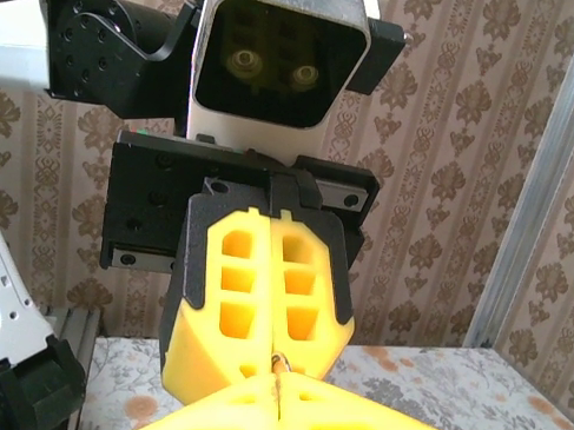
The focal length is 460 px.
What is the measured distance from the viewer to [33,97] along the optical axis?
59.5cm

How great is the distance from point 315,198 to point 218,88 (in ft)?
0.158

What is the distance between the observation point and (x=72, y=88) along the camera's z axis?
0.831 feet

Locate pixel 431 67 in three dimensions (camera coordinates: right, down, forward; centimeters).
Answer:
(22.6, -23.0, 72.5)

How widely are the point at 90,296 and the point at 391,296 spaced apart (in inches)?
20.77

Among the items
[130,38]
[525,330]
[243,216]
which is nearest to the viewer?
[243,216]

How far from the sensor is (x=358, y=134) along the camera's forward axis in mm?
736

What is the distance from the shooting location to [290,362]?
118 mm

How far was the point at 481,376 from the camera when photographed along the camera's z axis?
775 mm

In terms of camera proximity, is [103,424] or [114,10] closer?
[114,10]

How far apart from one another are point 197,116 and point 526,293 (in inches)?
34.34

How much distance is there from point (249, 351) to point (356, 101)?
644mm

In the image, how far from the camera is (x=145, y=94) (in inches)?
9.33

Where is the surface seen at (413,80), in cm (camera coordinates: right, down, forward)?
(19.6, -21.0, 72.5)

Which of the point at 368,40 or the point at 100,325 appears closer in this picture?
the point at 368,40

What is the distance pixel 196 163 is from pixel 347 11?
65 mm

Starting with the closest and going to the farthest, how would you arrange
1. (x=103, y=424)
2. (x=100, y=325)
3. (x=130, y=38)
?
1. (x=130, y=38)
2. (x=103, y=424)
3. (x=100, y=325)

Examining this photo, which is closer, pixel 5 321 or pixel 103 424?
pixel 5 321

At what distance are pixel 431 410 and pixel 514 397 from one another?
0.560 feet

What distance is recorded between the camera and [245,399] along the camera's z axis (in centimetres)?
8.0

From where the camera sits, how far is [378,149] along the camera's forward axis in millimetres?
751

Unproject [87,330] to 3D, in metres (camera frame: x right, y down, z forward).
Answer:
(-0.295, 0.171, 0.666)

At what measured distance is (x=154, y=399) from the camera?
566 mm
